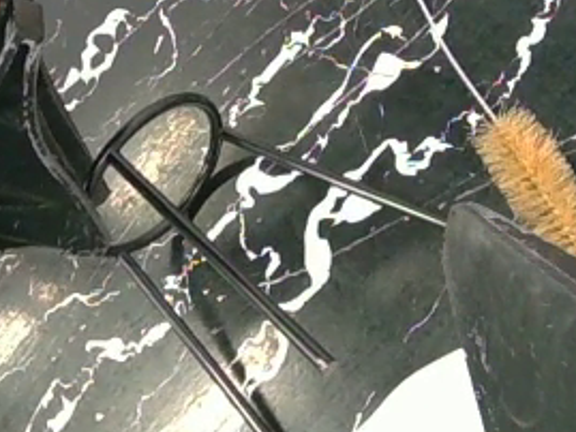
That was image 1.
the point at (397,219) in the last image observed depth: 0.353 metres.
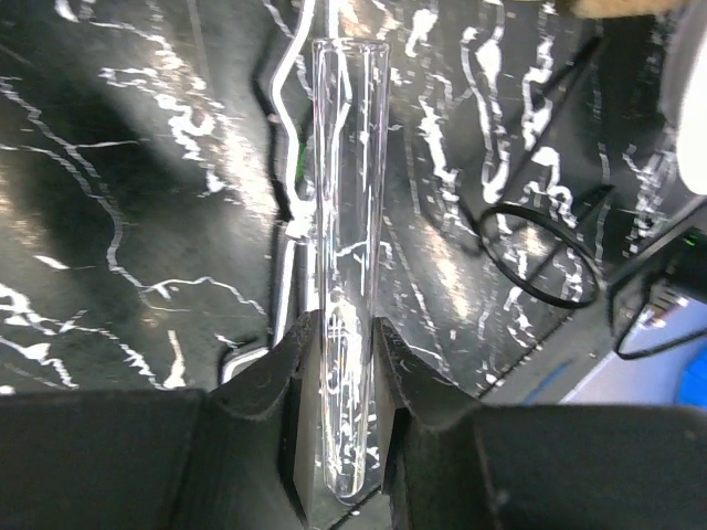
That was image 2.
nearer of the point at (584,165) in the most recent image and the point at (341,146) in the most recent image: The point at (341,146) in the most recent image.
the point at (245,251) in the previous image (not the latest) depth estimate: 0.375 metres.
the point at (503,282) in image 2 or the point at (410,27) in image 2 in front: The point at (410,27) in image 2.
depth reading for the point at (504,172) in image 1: 0.327 metres.
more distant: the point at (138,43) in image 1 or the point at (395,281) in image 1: The point at (138,43) in image 1.
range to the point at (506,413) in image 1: 0.125 metres.
